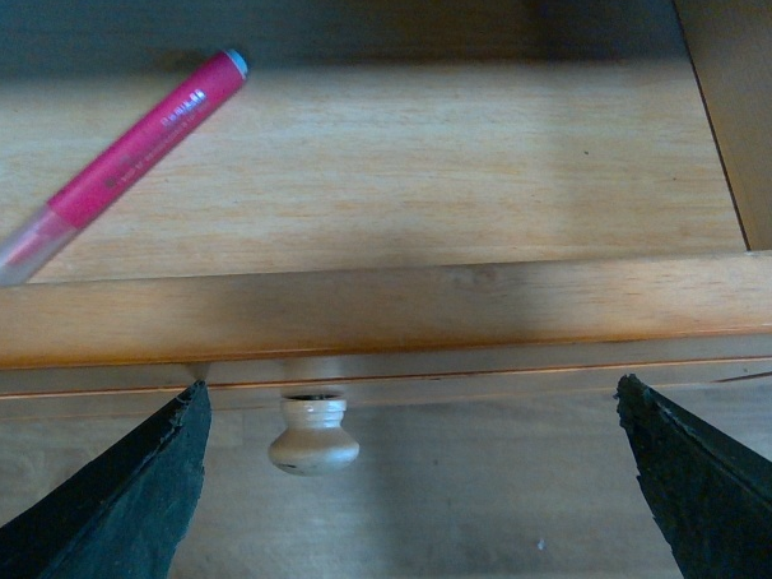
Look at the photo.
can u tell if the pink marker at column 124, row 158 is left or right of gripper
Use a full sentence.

Relative to my fingers, the pink marker at column 124, row 158 is on my left.

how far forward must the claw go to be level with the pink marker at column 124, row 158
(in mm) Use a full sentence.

To be level with the pink marker at column 124, row 158, the gripper must still advance 117 mm.

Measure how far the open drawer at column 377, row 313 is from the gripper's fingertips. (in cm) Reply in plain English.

Straight-line range from the fingertips to the open drawer at column 377, row 313: 2.3 cm.

